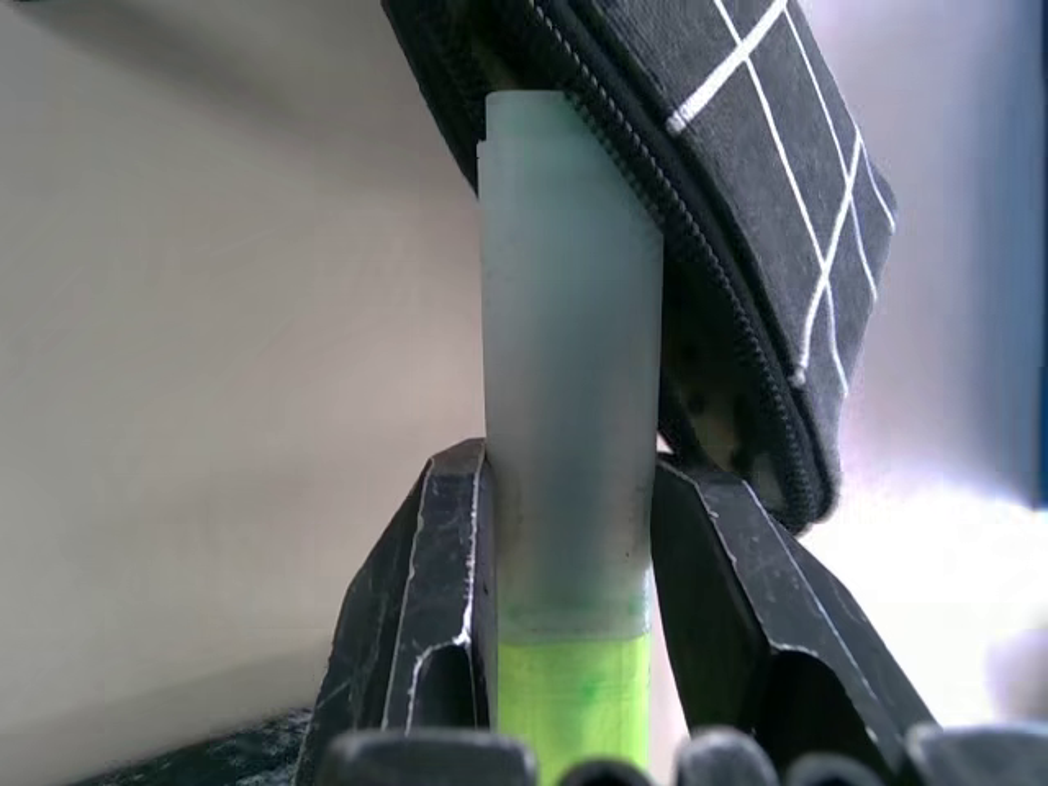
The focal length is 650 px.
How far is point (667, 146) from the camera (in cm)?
7.7
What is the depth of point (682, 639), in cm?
7.9
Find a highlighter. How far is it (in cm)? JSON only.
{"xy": [567, 410], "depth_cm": 8.5}
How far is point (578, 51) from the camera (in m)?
0.081
